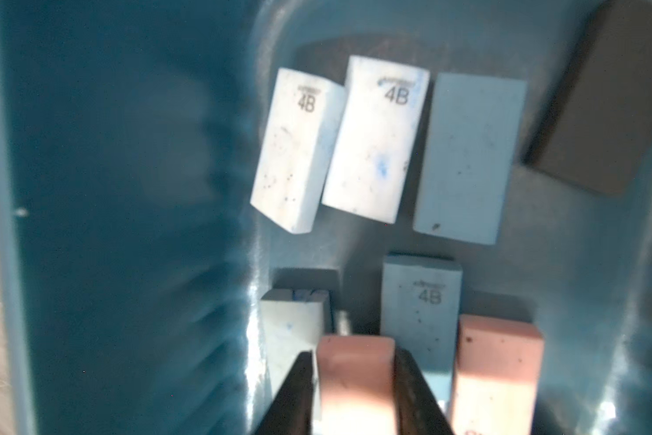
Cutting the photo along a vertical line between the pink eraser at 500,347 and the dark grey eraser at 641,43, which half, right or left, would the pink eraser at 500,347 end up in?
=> left
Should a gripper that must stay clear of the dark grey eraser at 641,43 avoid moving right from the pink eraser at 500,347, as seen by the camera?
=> yes
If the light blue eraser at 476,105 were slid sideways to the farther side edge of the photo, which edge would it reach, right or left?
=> left
